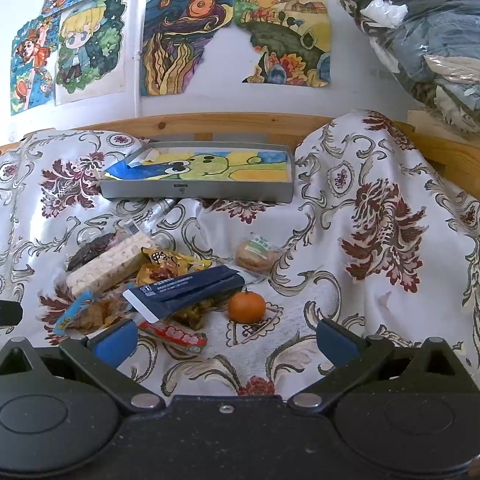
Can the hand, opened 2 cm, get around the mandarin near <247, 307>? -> no
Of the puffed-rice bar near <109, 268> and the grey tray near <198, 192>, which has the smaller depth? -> puffed-rice bar
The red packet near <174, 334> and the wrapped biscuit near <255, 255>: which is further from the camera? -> wrapped biscuit
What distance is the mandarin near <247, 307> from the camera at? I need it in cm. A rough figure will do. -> 26
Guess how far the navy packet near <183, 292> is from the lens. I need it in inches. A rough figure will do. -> 10
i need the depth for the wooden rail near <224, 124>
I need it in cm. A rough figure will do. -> 63
